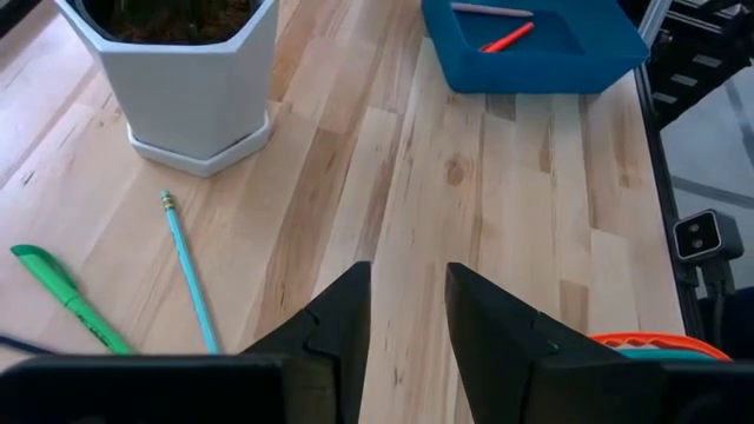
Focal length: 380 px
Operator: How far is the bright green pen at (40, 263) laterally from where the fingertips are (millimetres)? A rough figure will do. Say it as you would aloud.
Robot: left: two hundred sixty-three millimetres
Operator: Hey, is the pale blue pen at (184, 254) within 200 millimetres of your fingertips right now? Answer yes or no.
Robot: no
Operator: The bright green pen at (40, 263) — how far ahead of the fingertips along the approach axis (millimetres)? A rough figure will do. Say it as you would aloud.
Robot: one hundred fifty-four millimetres
